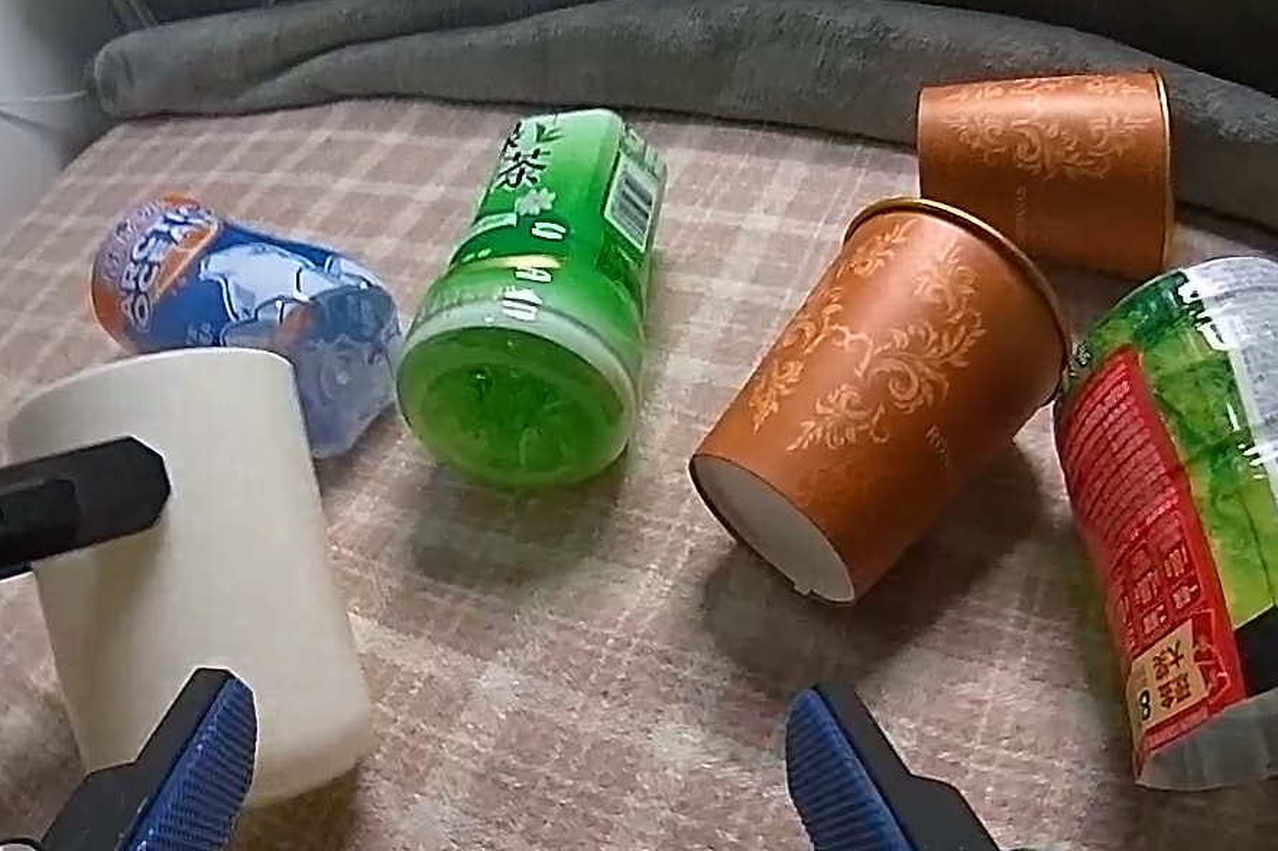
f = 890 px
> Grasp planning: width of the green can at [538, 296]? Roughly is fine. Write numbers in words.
Two inches
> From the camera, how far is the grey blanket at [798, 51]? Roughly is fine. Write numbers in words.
Twelve inches
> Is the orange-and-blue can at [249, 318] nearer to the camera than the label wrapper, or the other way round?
The label wrapper
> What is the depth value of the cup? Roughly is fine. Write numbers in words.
Seven inches
